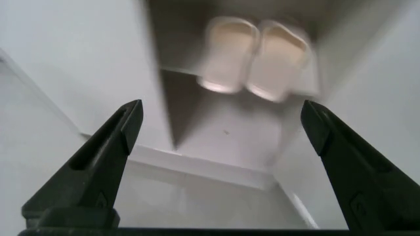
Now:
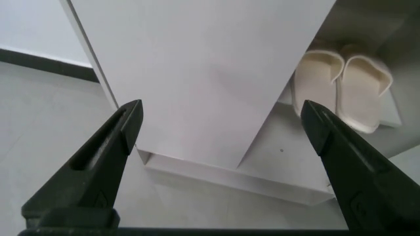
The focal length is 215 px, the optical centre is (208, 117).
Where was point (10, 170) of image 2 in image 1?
out of view
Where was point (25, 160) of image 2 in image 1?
out of view
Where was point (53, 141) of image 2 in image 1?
[15, 130]
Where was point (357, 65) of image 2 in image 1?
[279, 35]
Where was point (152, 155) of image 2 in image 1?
hidden
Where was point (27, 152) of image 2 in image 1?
out of view
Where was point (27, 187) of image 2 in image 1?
out of view
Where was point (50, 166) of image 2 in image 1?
[9, 153]
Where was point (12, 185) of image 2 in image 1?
out of view
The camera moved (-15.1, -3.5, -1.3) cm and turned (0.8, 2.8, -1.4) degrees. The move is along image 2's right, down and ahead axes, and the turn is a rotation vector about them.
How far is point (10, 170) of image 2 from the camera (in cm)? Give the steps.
In image 1: out of view, so can't triangulate
Estimated depth ≈ 55.1 cm
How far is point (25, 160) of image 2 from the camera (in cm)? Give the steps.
In image 1: out of view, so can't triangulate
Estimated depth ≈ 56.7 cm
